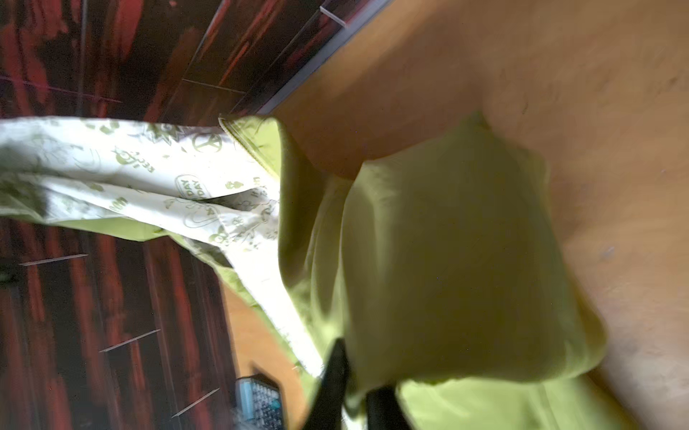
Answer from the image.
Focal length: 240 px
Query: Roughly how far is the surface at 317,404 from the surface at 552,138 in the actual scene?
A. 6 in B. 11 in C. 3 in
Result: B
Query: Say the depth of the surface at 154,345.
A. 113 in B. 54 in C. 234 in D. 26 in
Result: D
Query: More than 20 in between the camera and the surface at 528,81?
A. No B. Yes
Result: A
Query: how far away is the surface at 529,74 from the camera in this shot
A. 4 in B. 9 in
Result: B
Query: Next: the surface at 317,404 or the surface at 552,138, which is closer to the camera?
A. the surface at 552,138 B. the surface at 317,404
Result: B
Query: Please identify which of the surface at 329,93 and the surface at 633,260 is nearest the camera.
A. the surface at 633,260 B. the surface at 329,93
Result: A
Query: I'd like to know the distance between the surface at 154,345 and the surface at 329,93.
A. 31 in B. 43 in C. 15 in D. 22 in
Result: A
